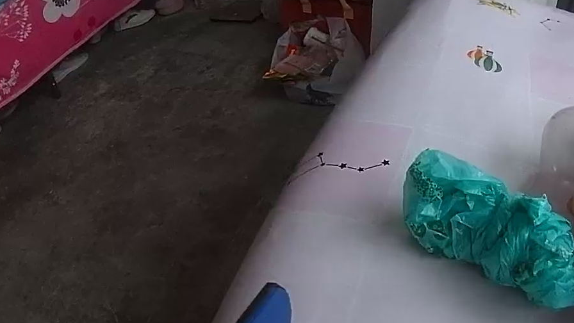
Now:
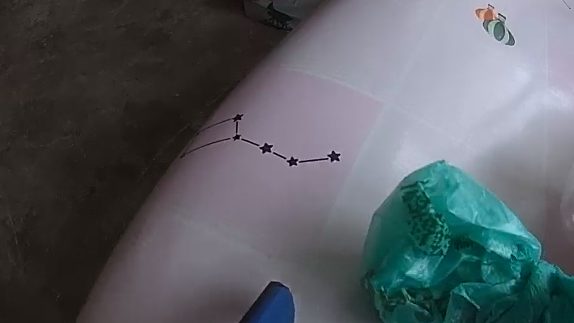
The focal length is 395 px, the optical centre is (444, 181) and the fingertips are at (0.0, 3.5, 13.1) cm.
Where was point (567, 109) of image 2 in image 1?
[549, 106]
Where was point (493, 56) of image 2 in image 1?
[485, 82]
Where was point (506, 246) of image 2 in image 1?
[477, 188]
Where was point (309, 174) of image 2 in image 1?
[372, 174]
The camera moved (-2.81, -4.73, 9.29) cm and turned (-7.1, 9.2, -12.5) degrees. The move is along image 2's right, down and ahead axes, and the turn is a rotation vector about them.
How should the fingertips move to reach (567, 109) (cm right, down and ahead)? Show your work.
In image 1: (549, 106)
Lens distortion: small
Without the rotation = (549, 106) rotated by (7.1, -9.2, 12.5) degrees = (505, 75)
Disparity in x = 505 - 567 = -62 px
Pixels from centre = 505 - 444 = 61 px
Depth = (focal length * move right - pixels from centre * move ahead) / disparity = (395 * (-2.81) - 61 * 9.29) / (-62) = (-1109.95 - 566.69) / (-62) = -1676.64 / (-62) = 27.0 cm
Right of the camera ~ 8.8 cm
Down from the camera ~ -5.2 cm
Offset = (right, down, depth) - fingertips = (8.8, -5.2, 27.0) - (0.0, 3.5, 13.1) = (8.8, -8.7, 13.9) cm
Would closing now pinch that exact spot? no
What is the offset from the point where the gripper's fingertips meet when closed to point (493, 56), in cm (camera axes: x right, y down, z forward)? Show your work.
In image 1: (485, 82)
Lens distortion: small
Without the rotation = (485, 82) rotated by (7.1, -9.2, 12.5) degrees = (449, 34)
Disparity in x = 449 - 493 = -44 px
Pixels from centre = 449 - 444 = 5 px
Depth = (focal length * move right - pixels from centre * move ahead) / disparity = (395 * (-2.81) - 5 * 9.29) / (-44) = (-1109.95 - 46.45) / (-44) = -1156.4 / (-44) = 26.3 cm
Right of the camera ~ 3.4 cm
Down from the camera ~ -8.8 cm
Offset = (right, down, depth) - fingertips = (3.4, -8.8, 26.3) - (0.0, 3.5, 13.1) = (3.4, -12.3, 13.2) cm
Would closing now pinch that exact spot? no
